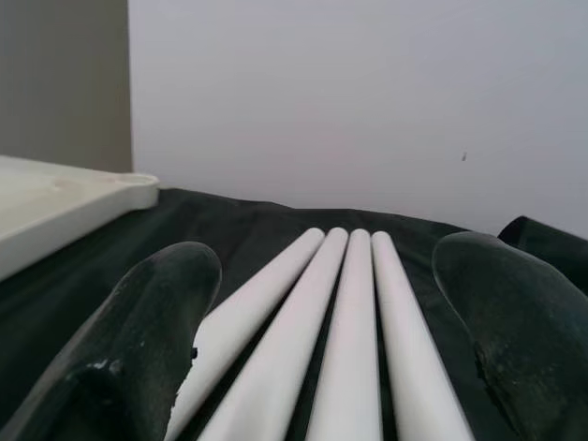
Q1. How far is point (524,361) from where the picture was taken?
a: 23.4 cm
b: 6.7 cm
c: 3.6 cm
d: 12.5 cm
A1. b

Q2. Point (317,94) — depth?
a: 400.4 cm
b: 206.2 cm
c: 106.2 cm
d: 54.7 cm
A2. d

Q3. the depth at the white wall at (370,89)?
a: 53.1 cm
b: 111.0 cm
c: 25.4 cm
A3. a

